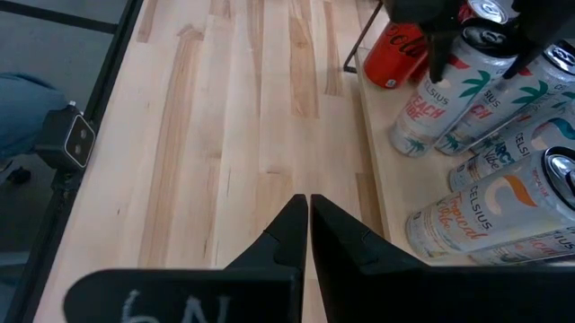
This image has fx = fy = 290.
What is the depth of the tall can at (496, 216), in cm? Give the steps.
Real size: about 5.2 cm
Edges: (486, 178), (503, 243)
Size in pixels = sqrt((503 - 486)^2 + (243 - 178)^2) = 67 px
Depth = focal length * real size / size in pixels = 290 * 5.2 / 67 = 22.5 cm
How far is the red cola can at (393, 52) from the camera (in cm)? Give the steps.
Real size: about 5.9 cm
Edges: (377, 42), (415, 67)
Size in pixels = sqrt((415 - 377)^2 + (67 - 42)^2) = 45 px
Depth = focal length * real size / size in pixels = 290 * 5.9 / 45 = 38.0 cm
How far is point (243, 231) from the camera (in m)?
0.323
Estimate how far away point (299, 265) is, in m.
0.061
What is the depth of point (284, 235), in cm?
7.2
